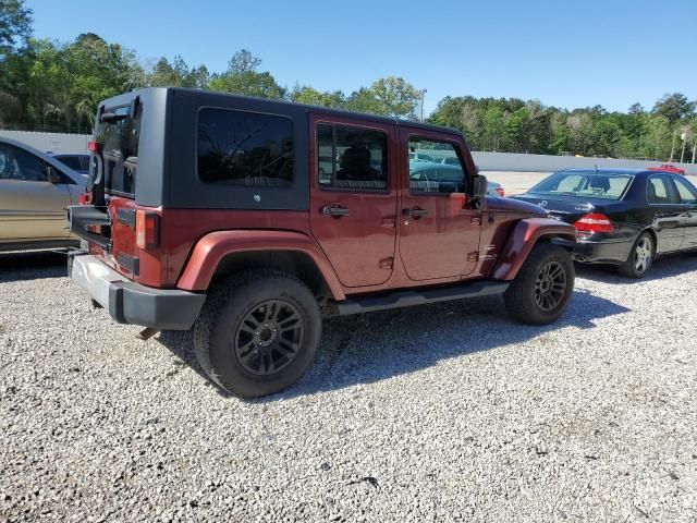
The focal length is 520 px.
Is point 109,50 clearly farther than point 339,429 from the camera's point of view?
Yes

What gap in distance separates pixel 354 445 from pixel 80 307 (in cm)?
356

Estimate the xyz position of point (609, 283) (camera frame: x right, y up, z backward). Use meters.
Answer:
(3.69, -0.32, -7.34)

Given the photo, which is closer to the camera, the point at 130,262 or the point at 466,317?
the point at 130,262

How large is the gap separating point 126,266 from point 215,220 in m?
0.69

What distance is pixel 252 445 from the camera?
2.99 meters

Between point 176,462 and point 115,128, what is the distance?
2.47 metres

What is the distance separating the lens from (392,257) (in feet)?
13.8

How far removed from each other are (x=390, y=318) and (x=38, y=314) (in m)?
3.43

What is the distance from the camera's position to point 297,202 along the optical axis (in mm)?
3627

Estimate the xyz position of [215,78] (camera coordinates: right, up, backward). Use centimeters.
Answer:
(-1686, 2306, -6562)

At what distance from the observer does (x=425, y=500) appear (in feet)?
8.46

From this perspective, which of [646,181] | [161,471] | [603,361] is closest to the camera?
[161,471]

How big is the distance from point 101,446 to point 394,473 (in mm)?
1633

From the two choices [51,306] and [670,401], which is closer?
[670,401]

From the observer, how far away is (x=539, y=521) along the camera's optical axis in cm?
247

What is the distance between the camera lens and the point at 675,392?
3.96 meters

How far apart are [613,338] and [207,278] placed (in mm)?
4000

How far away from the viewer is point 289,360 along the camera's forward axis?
3639 millimetres

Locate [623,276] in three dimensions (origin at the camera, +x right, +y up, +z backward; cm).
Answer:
(410, -22, -775)

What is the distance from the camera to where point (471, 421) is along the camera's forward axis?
3.37m

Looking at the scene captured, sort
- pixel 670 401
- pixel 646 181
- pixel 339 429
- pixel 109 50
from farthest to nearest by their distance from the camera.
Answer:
pixel 109 50, pixel 646 181, pixel 670 401, pixel 339 429

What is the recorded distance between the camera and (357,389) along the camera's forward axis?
374cm
